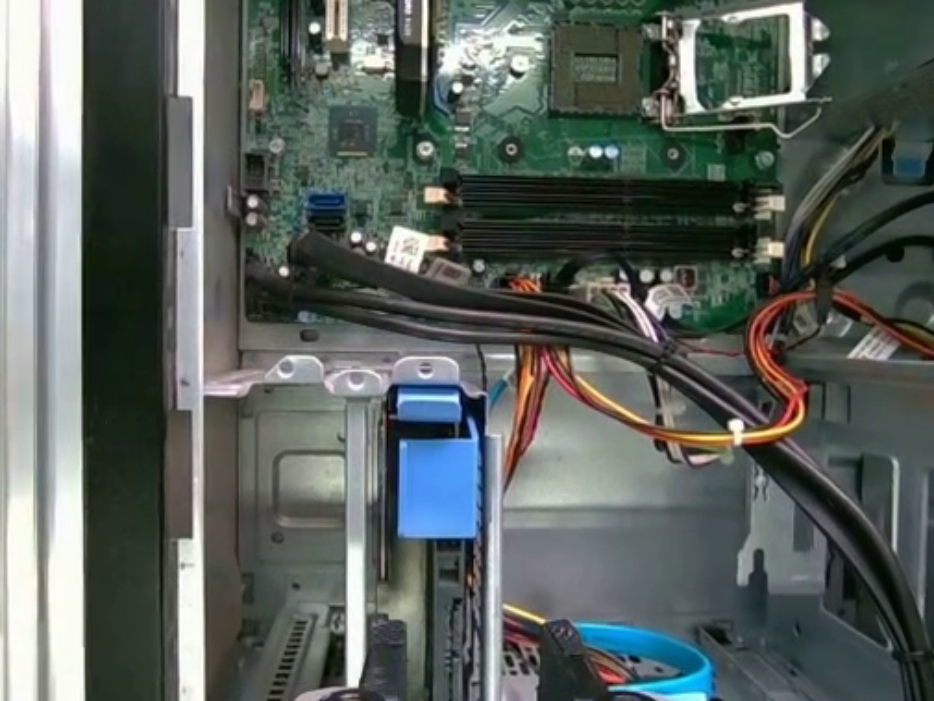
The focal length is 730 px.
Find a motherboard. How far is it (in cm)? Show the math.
Position in the image: (455, 110)
Edge pixels: (245, 119), (757, 119)
Apparent span = 757 - 245 = 512 px
Actual span ≈ 23.3 cm
Depth = focal length * actual span / apparent span = 730 * 23.3 / 512 = 33.2 cm
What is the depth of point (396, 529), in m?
0.195
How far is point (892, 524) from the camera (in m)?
0.256
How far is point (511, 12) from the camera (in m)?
0.333
